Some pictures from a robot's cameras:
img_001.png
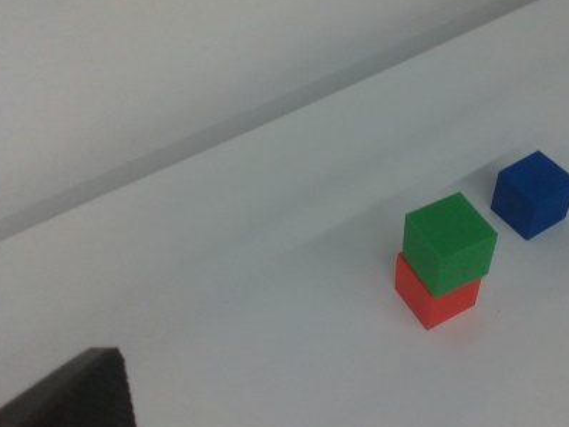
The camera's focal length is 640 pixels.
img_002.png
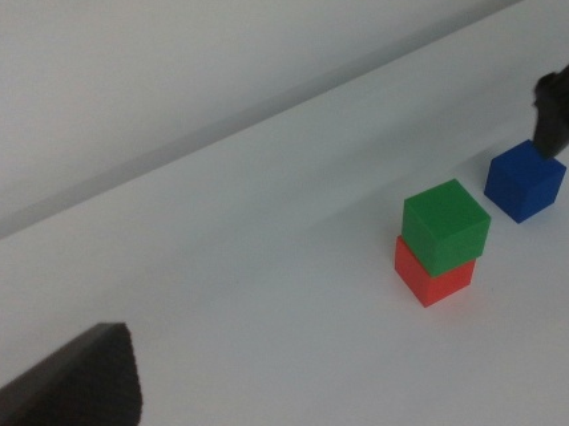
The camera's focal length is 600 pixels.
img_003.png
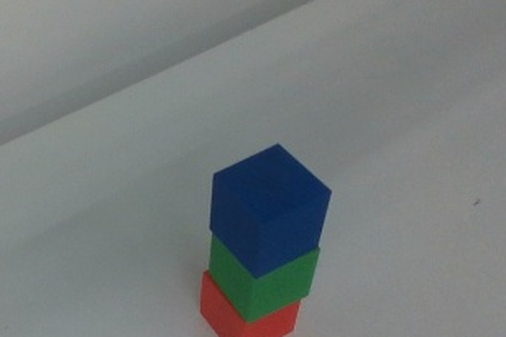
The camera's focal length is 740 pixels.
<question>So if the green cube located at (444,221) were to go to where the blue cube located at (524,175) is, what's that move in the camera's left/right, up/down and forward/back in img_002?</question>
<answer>right by 8.8 centimeters; up by 4.0 centimeters; forward by 9.6 centimeters</answer>
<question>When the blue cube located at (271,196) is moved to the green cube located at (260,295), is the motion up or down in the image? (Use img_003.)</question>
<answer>down</answer>
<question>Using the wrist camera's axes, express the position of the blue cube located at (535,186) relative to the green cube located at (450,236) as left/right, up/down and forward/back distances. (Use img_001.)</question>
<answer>right by 8.7 centimeters; up by 4.2 centimeters; forward by 9.7 centimeters</answer>
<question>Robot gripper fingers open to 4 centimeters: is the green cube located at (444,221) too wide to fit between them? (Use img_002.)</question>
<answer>yes</answer>
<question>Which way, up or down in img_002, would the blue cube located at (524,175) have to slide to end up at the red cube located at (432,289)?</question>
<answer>down</answer>
